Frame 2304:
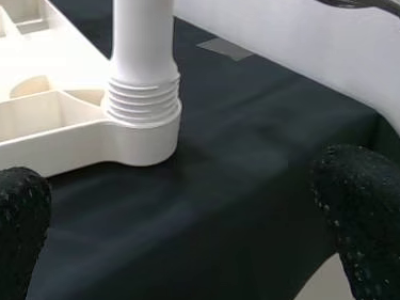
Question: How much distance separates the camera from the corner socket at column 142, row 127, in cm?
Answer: 26.3 centimetres

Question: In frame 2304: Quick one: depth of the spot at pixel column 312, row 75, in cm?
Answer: 42.6 centimetres

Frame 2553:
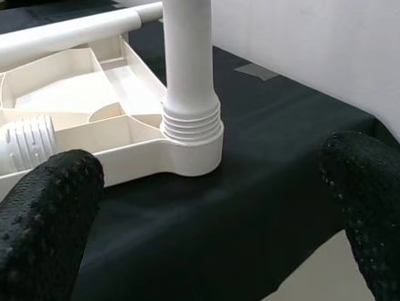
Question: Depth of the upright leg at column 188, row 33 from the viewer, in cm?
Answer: 23.9 centimetres

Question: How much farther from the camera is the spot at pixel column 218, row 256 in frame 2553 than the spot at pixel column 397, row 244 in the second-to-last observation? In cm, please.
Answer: 19.1 centimetres

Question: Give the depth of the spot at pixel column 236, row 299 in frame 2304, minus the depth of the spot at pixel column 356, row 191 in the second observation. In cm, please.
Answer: 20.5 centimetres

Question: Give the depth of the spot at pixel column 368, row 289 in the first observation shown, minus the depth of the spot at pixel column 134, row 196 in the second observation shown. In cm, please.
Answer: -18.8 centimetres

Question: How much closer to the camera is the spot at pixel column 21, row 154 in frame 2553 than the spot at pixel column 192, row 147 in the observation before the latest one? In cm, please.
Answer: 6.6 centimetres

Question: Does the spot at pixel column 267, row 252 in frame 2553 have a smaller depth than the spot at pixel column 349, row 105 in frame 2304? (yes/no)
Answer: yes

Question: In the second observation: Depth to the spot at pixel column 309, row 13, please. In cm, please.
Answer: 41.4 centimetres

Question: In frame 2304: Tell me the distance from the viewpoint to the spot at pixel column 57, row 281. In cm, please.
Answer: 21.2 centimetres

